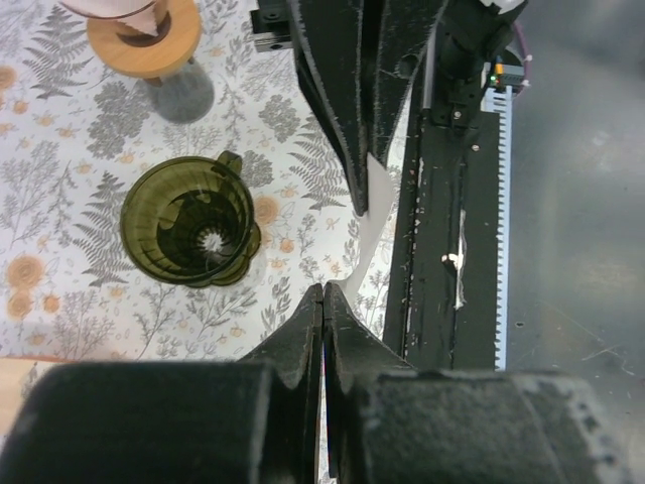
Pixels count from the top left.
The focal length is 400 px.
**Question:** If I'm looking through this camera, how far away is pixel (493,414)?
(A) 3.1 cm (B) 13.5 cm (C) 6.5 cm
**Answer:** A

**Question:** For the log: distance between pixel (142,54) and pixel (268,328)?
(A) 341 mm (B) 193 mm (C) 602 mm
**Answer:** A

